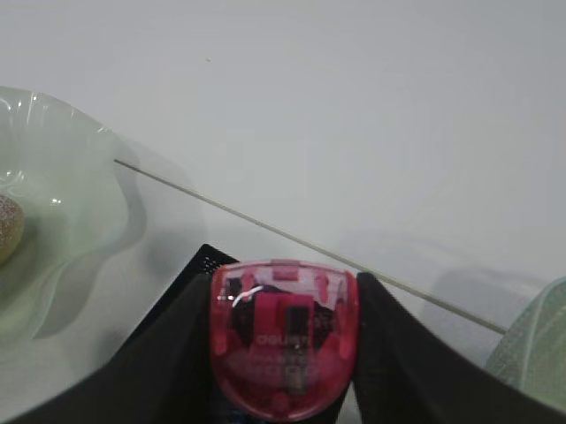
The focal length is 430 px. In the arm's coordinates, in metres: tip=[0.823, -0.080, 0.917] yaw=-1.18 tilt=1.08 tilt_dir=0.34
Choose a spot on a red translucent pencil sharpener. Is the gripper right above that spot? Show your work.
Red translucent pencil sharpener: at (285, 351)
Where the gripper would land: (280, 286)
Offset right in the image: about 0.001 m
Offset up in the image: about -0.020 m
Image right, in the arm's axes = (cos(yaw), sin(yaw)) = (cos(-1.18), sin(-1.18)) = (0.381, -0.925)
Image up, in the arm's axes = (-sin(yaw), cos(yaw)) = (0.925, 0.381)
Move = offset right * image right + offset up * image up = 0.001 * (0.381, -0.925) + (-0.020) * (0.925, 0.381) = (-0.018, -0.009) m
New position = tip + move = (0.823, -0.080) + (-0.018, -0.009) = (0.805, -0.089) m
Length of the move = sqrt((-0.018)^2 + (-0.009)^2) = 0.02012 m
Lined up (within 0.02 m)? 0.02012 >= 0.02, so no
